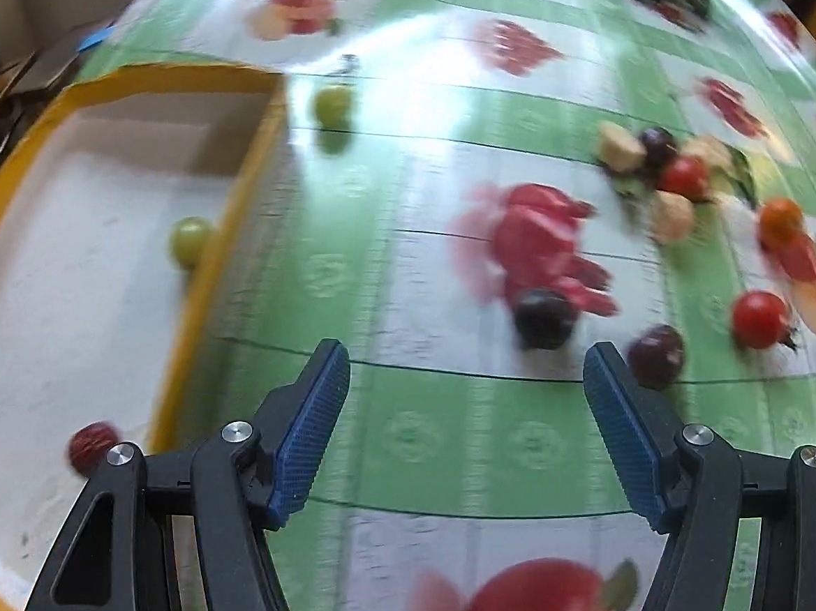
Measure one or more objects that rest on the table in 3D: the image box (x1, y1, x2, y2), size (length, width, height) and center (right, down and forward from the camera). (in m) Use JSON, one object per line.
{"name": "dark purple round fruit", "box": [512, 288, 578, 350], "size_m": [0.025, 0.020, 0.021], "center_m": [0.056, 0.008, 0.175]}

